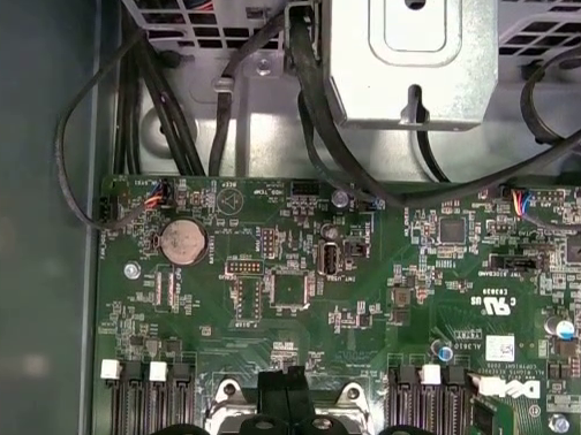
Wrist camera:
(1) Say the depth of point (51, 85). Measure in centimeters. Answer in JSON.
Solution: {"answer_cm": 16.1}
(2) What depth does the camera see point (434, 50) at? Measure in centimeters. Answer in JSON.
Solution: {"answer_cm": 13.2}
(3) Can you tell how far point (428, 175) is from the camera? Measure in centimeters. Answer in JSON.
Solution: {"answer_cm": 22.8}
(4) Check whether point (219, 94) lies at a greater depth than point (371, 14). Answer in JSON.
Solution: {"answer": true}
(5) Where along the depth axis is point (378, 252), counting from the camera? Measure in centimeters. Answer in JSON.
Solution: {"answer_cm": 21.3}
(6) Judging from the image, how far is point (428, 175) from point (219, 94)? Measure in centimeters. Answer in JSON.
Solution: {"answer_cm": 11.0}
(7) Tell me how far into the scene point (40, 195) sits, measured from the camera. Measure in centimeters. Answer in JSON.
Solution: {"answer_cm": 15.7}
